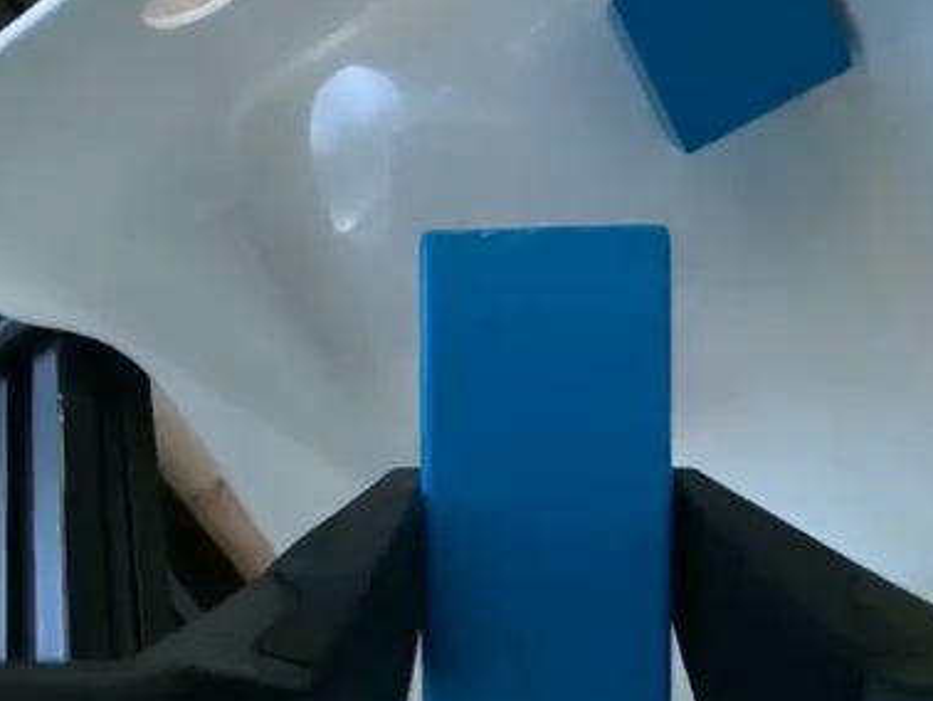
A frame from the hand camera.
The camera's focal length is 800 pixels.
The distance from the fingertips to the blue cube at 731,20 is 9.2 cm.
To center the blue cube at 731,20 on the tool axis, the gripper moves 3.4 cm right and 6.5 cm up.
